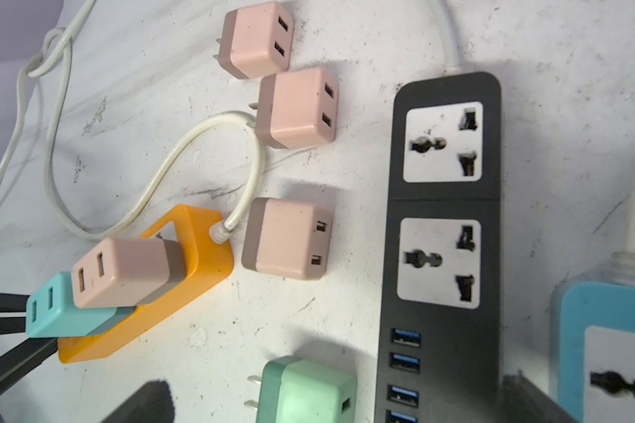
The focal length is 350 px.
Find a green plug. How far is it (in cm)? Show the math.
Pixel: (304, 415)
Opposite edges: (257, 411), (353, 422)
Apparent span = √((353 − 257)² + (422 − 411)²) = 97 px
Actual span ≈ 5.0 cm
Distance from the camera = focal length × actual span ÷ apparent span = 350 × 5.0 ÷ 97 = 18.0 cm
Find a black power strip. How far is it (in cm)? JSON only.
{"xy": [441, 273], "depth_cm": 14.9}
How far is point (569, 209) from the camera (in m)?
0.158
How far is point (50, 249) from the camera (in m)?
0.362
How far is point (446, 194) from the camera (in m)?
0.154
